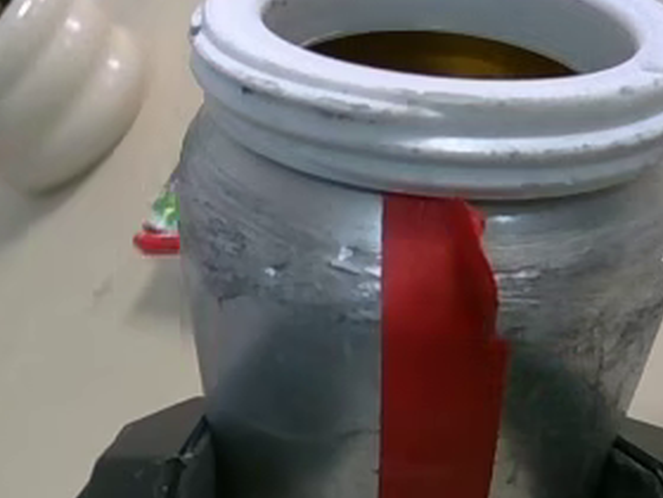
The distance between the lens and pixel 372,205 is 2.6 in.
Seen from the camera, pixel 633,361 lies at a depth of 3.0 in.
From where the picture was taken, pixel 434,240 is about 2.6 in away.
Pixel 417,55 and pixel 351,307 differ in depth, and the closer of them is pixel 351,307.
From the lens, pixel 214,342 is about 3.0 in away.
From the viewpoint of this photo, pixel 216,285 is 2.9 in away.
